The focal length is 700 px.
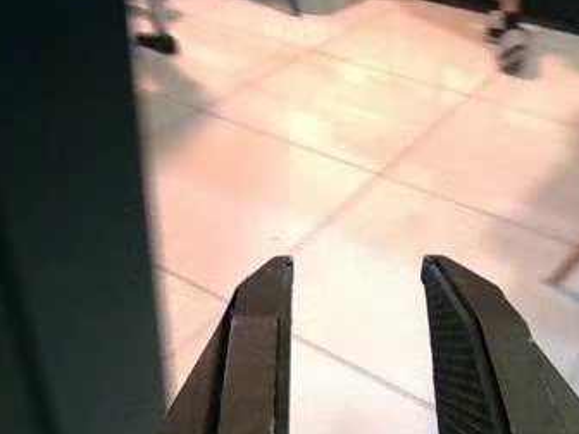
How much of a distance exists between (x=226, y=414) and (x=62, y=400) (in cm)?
55.4

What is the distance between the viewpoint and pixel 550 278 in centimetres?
121.0

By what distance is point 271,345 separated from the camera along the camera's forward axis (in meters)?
0.084

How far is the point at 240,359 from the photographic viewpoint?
3.20 inches

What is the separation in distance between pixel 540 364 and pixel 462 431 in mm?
12

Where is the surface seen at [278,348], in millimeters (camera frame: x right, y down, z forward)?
(-1, 16, 84)

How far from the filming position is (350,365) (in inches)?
41.14

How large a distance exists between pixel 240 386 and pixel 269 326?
0.010 m

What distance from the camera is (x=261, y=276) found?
4.16 inches

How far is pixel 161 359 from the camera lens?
2.283 feet

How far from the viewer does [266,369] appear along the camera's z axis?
0.081m

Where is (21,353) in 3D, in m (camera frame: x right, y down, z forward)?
(-0.198, 0.101, 0.521)

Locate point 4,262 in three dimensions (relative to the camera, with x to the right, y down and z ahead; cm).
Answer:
(-19.3, 3.1, 47.5)

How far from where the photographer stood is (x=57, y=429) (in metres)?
0.592

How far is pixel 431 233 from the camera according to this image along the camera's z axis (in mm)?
1302
